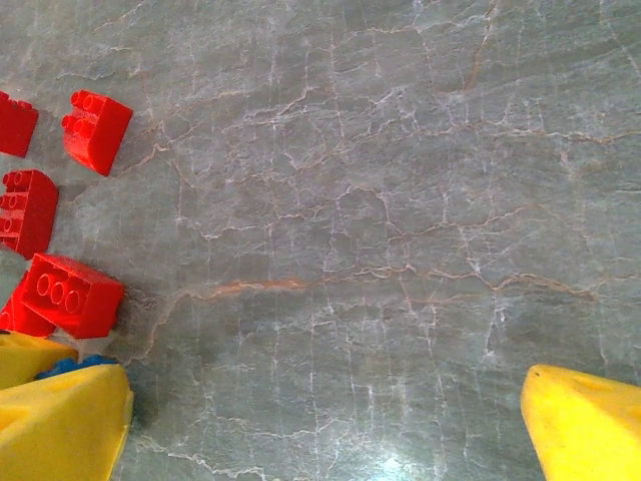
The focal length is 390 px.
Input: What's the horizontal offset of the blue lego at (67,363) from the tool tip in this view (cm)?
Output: 14.2 cm left
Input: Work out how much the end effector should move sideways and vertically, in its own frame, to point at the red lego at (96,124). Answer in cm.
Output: 14.2 cm left, 3.0 cm up
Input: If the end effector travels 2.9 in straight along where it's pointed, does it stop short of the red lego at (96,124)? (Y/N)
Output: Y
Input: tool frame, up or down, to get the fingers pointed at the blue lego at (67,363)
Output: down
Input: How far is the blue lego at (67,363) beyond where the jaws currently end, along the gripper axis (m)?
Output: 0.093 m
